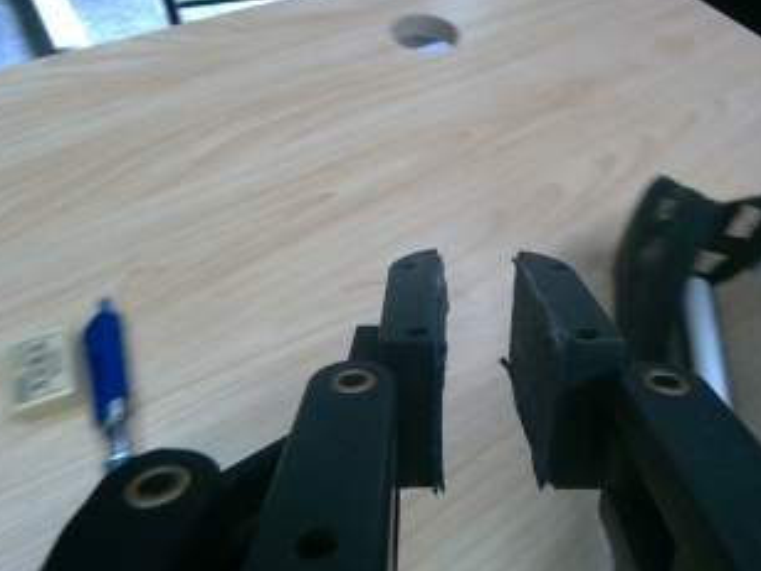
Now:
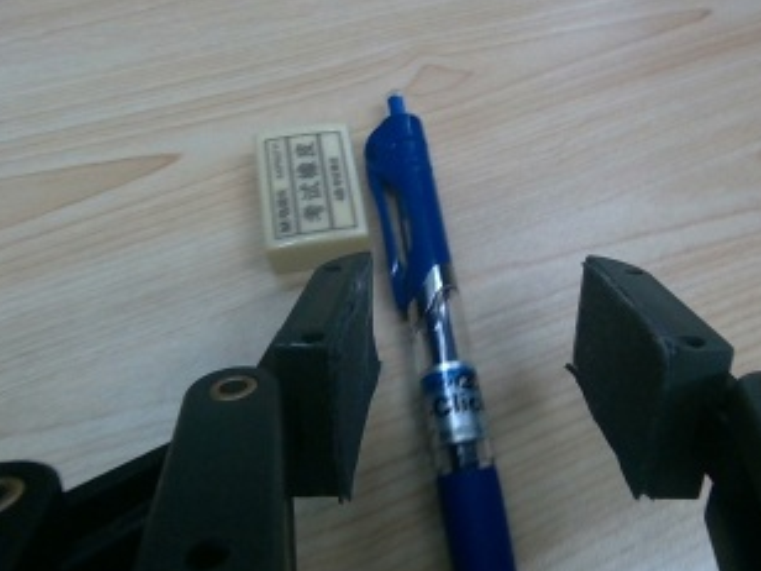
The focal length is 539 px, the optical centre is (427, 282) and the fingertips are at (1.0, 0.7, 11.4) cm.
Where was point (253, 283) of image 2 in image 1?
[9, 432]
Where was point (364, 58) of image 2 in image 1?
[93, 271]
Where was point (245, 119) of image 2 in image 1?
[12, 328]
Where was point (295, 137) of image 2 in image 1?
[31, 341]
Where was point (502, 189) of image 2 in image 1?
[177, 341]
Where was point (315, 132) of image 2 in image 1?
[46, 334]
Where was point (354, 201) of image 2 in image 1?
[66, 373]
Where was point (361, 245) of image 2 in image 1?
[73, 398]
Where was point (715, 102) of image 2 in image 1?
[323, 257]
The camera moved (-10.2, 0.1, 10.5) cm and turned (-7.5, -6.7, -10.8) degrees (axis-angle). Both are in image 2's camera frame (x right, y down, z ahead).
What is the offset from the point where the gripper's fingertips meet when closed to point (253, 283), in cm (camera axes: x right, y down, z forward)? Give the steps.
Same point in image 1: (9, 432)
Lens distortion: too large to triangulate
Depth by eye ≈ 12.2 cm
Right of the camera = (x - centre x) · depth / focal length = (253 - 427) · 12.2 / 539 = -3.9 cm
Down from the camera = (y - centre y) · depth / focal length = (283 - 282) · 12.2 / 539 = 0.0 cm
From the fingertips = (right, down, depth) - fingertips = (-3.9, 0.0, 12.2) - (1.0, 0.7, 11.4) = (-4.9, -0.7, 0.8) cm
Between the fingers? maybe
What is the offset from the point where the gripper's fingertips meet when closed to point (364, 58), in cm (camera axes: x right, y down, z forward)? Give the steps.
Same point in image 1: (93, 271)
Lens distortion: small
Corrected for the turn = (93, 271) rotated by (7.5, 6.7, 10.8) degrees = (183, 149)
Shift in x = 183 - 364 = -181 px
Pixels from centre = 183 - 427 = -244 px
Depth = (focal length · move right - pixels from centre · move ahead) / shift = (539 · (-10.2) - (-244) · 10.5) / (-181) = (-5497.8 - (-2562)) / (-181) = -2935.8 / (-181) = 16.2 cm
Right of the camera = (x - centre x) · depth / focal length = (364 - 427) · 16.2 / 539 = -1.9 cm
Down from the camera = (y - centre y) · depth / focal length = (58 - 282) · 16.2 / 539 = -6.7 cm
From the fingertips = (right, down, depth) - fingertips = (-1.9, -6.7, 16.2) - (1.0, 0.7, 11.4) = (-2.9, -7.4, 4.8) cm
Between the fingers? no
